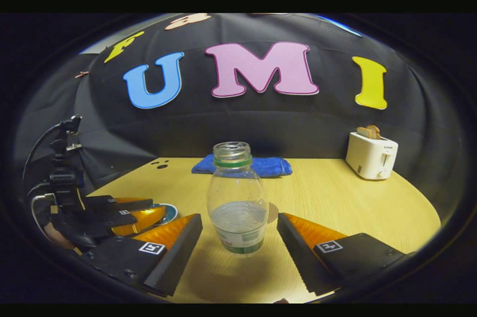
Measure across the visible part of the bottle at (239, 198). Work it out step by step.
Actual size ≈ 6.4 cm
Edge pixels: (207, 198), (266, 198)
Size in pixels = 266 - 207 = 59 px
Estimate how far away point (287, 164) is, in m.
0.495
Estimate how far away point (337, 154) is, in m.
0.532
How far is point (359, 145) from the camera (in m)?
0.395
